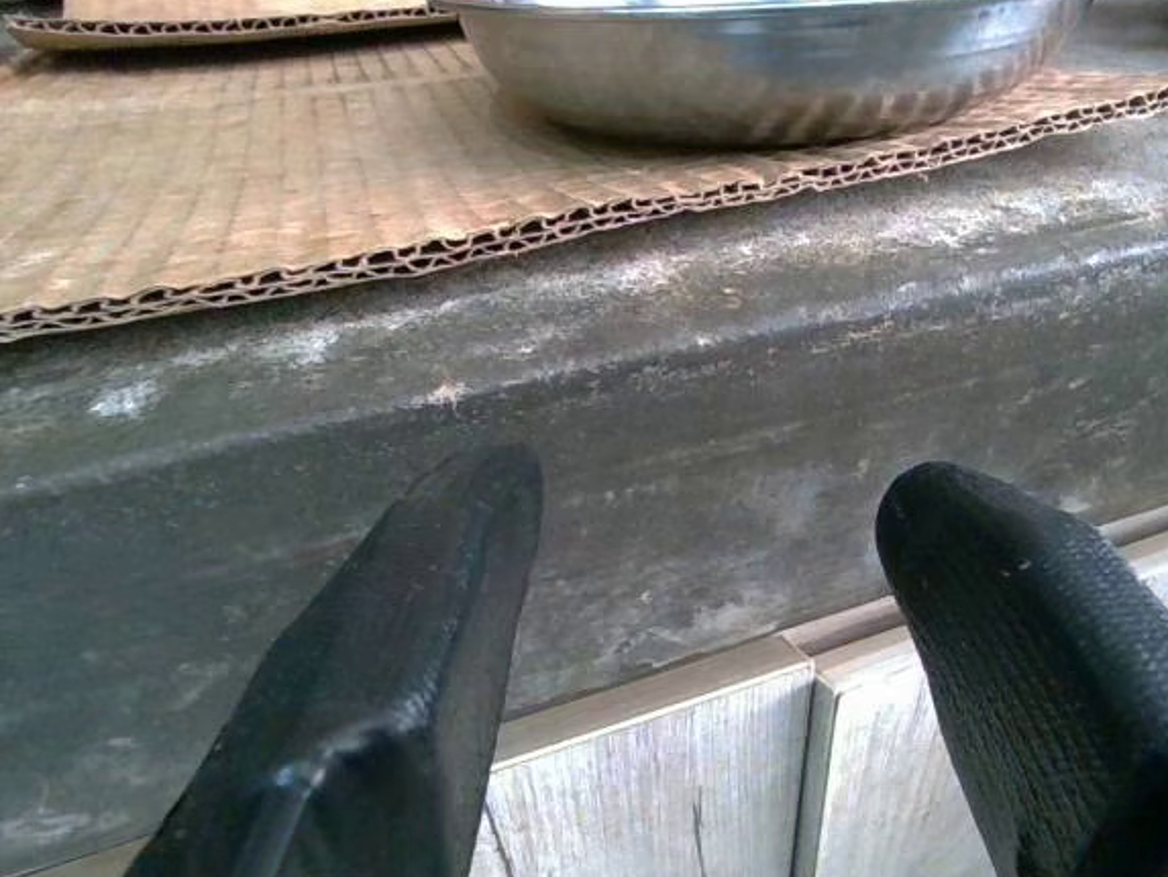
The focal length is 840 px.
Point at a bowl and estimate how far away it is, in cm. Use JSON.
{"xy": [785, 33], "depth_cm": 14.8}
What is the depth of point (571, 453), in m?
0.135
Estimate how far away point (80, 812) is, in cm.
14.7
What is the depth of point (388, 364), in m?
0.128
